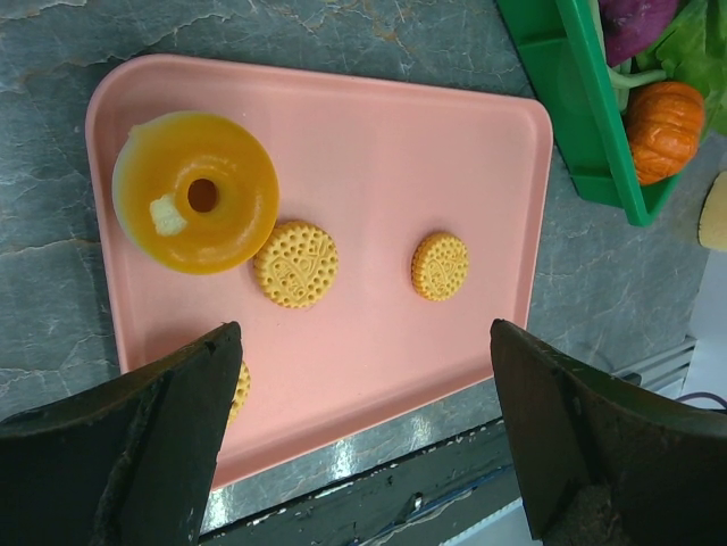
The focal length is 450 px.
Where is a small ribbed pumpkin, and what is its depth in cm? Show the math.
Pixel: (670, 126)
Edge pixels: (656, 82), (678, 172)
Span in the image = sqrt((678 - 656)**2 + (172 - 82)**2) = 93 px
Actual span ~ 7.0 cm
Depth = focal length * actual span / span in the image = 450 * 7.0 / 93 = 33.9 cm
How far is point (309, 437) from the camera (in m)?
0.285
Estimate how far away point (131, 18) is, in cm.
18.0
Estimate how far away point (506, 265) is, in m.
0.364
